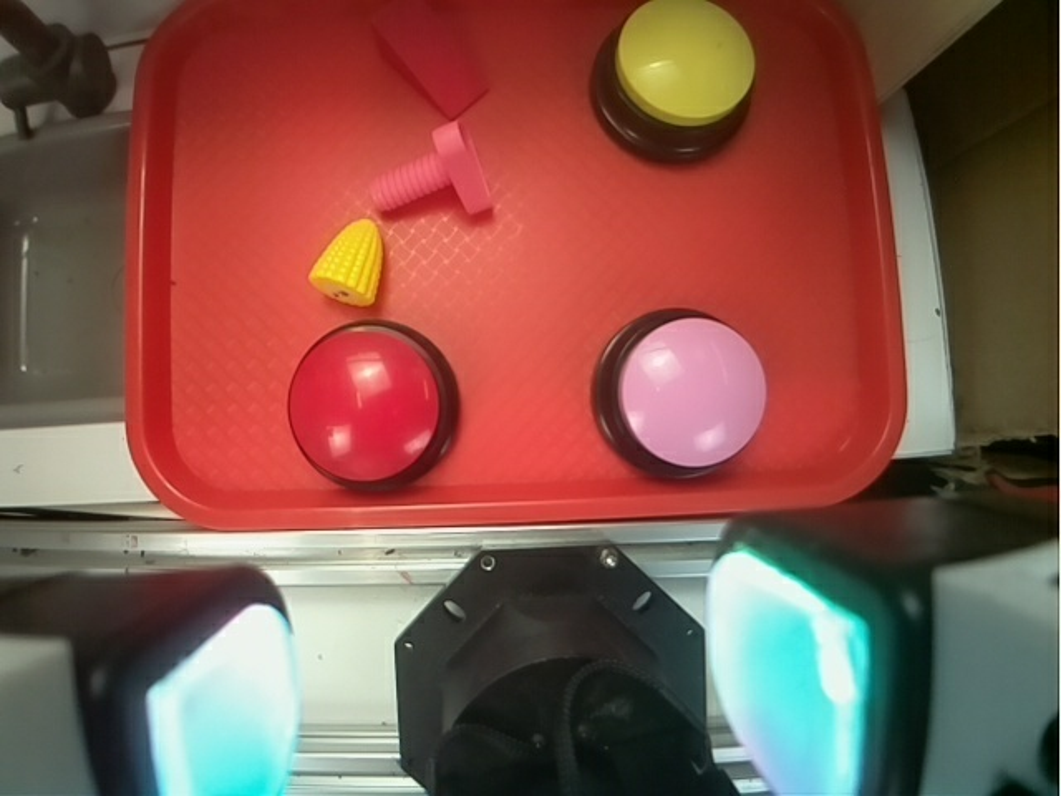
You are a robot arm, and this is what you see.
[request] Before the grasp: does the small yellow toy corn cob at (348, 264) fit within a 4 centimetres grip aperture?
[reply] Yes.
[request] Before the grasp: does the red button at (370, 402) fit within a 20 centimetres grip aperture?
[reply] Yes.
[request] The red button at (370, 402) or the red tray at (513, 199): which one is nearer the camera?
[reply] The red button is nearer.
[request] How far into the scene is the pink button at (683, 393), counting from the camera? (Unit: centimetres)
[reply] Looks like 26.0 centimetres.
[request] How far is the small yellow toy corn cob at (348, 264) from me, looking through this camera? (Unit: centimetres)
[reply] Estimated at 26.6 centimetres.
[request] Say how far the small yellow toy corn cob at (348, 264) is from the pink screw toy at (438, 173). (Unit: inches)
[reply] It comes to 2.5 inches.
